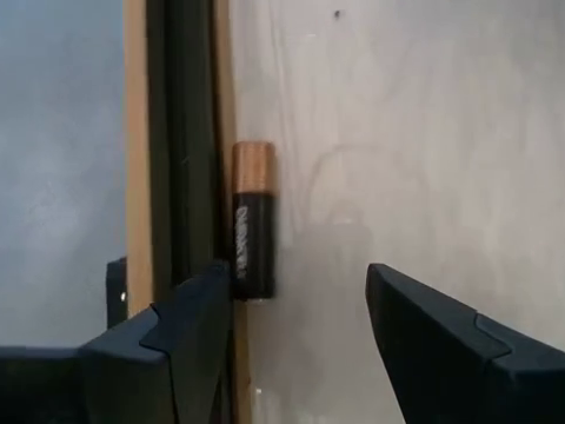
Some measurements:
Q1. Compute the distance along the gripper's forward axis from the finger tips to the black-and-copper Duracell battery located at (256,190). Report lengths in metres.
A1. I'd say 0.011 m.

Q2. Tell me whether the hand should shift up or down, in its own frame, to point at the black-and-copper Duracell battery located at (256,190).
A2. You'd move up.

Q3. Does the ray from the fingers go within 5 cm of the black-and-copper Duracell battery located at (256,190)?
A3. yes

